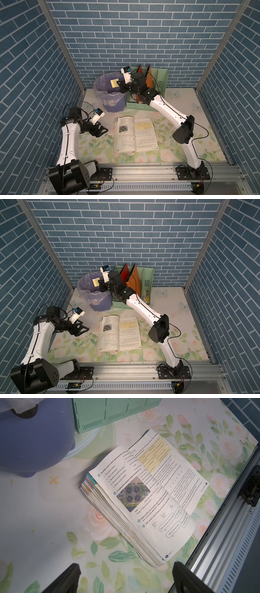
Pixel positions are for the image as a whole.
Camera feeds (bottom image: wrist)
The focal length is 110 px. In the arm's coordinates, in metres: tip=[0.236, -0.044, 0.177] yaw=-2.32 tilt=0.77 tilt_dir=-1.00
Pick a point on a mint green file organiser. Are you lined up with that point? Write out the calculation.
Mint green file organiser: at (109, 412)
Going straight down, the gripper lands at: (111, 541)
Gap right in the picture ≈ -0.019 m
Gap up in the picture ≈ 0.304 m
Picture right, in the arm's axes = (cos(yaw), sin(yaw)) = (cos(-2.32), sin(-2.32)) = (-0.681, -0.732)
Picture up, in the arm's axes = (-sin(yaw), cos(yaw)) = (0.732, -0.681)
Move = gap right × picture right + gap up × picture up = -0.019 × (-0.681, -0.732) + 0.304 × (0.732, -0.681) = (0.235, -0.193) m
Goal = tip + move = (0.236, -0.044) + (0.235, -0.193) = (0.471, -0.237) m
Distance to move = √(0.235² + (-0.193)²) = 0.304 m
Lined up (within 0.02 m)? 0.304 ≥ 0.02, so no
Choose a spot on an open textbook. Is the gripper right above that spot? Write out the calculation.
Open textbook: at (146, 499)
Going straight down, the gripper lands at: (111, 541)
Gap right in the picture ≈ 0.072 m
Gap up in the picture ≈ 0.084 m
Picture right, in the arm's axes = (cos(yaw), sin(yaw)) = (cos(-2.32), sin(-2.32)) = (-0.681, -0.732)
Picture up, in the arm's axes = (-sin(yaw), cos(yaw)) = (0.732, -0.681)
Move = gap right × picture right + gap up × picture up = 0.072 × (-0.681, -0.732) + 0.084 × (0.732, -0.681) = (0.012, -0.110) m
Goal = tip + move = (0.236, -0.044) + (0.012, -0.110) = (0.248, -0.154) m
Distance to move = √(0.012² + (-0.110)²) = 0.111 m
Lined up (within 0.02 m)? 0.111 ≥ 0.02, so no
